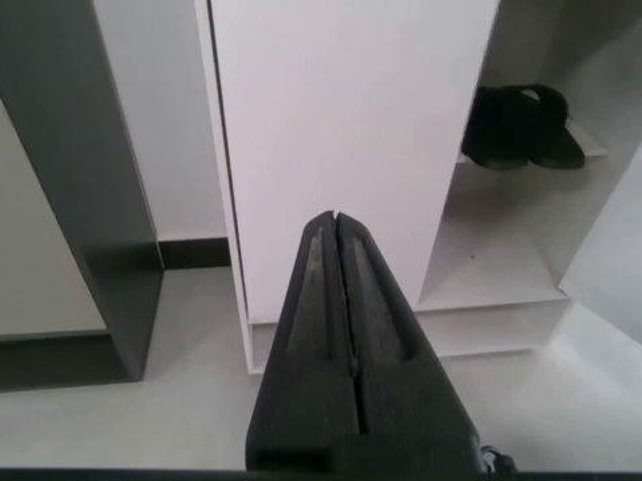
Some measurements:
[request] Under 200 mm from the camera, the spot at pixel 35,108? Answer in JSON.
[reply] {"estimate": false}
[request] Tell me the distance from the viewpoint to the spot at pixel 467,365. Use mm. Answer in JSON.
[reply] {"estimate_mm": 760}
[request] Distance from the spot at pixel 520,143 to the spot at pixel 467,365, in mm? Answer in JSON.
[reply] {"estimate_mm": 389}
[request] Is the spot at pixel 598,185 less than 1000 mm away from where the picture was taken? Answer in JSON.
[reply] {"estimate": true}
